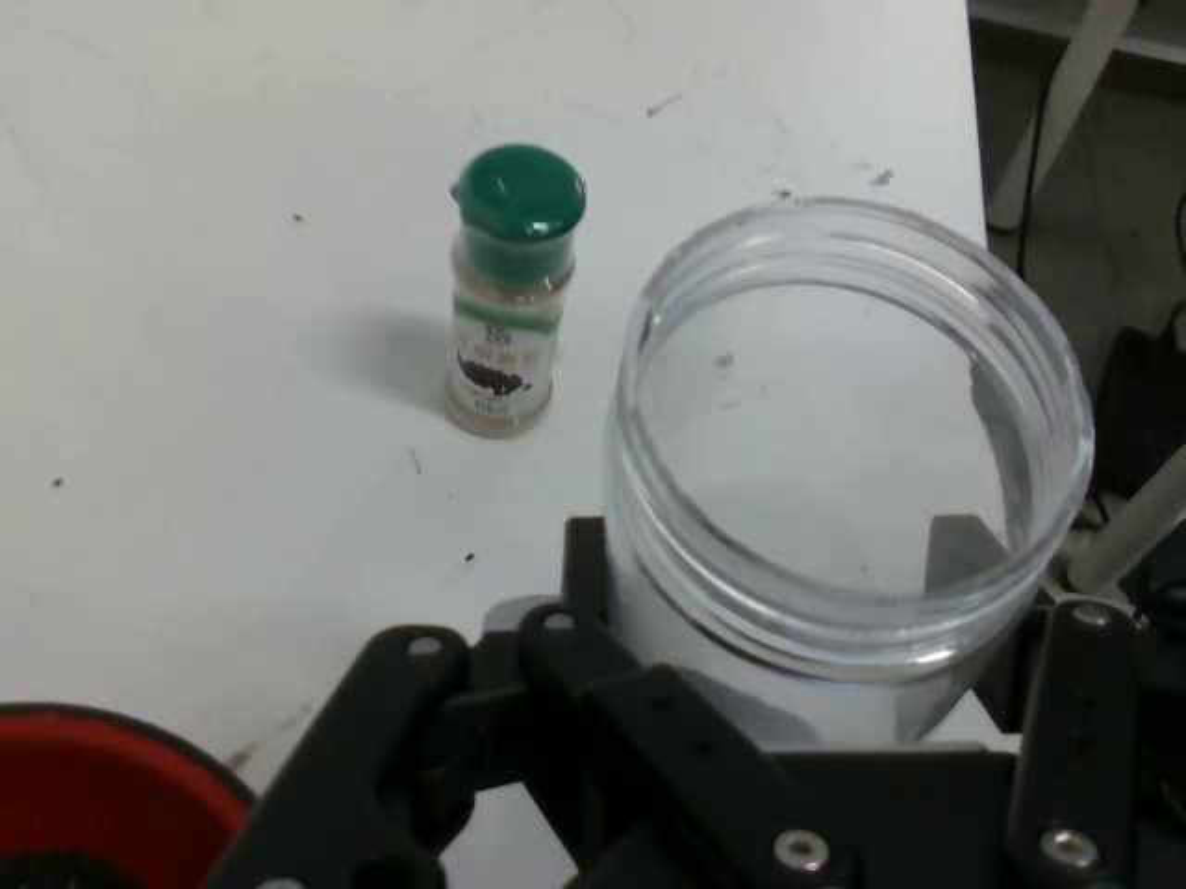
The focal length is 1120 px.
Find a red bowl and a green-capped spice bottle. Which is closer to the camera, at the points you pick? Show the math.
Red bowl: at (100, 786), depth: about 27.4 cm
Green-capped spice bottle: at (521, 195), depth: about 31.8 cm
Comparison: 27.4 < 31.8
Closer: red bowl
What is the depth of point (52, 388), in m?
0.39
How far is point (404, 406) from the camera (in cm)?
39.8
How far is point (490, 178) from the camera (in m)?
0.32
